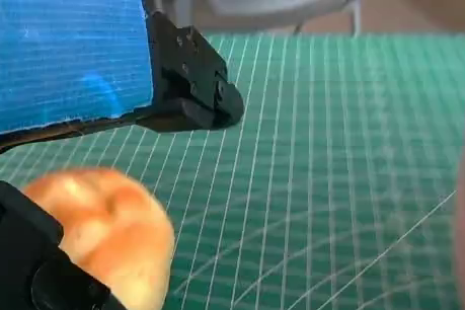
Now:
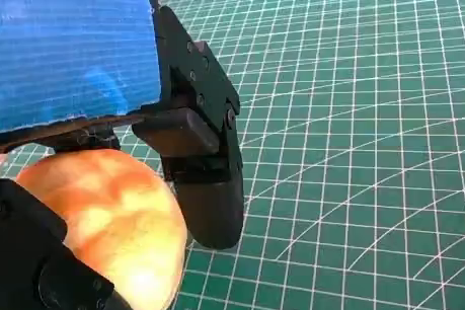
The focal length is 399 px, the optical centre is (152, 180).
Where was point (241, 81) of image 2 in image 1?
hidden
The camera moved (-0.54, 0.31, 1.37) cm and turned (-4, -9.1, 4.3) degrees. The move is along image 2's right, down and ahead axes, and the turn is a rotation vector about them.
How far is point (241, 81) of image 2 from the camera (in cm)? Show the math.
Match in image 1: hidden, so can't triangulate
Depth ≈ 21.8 cm
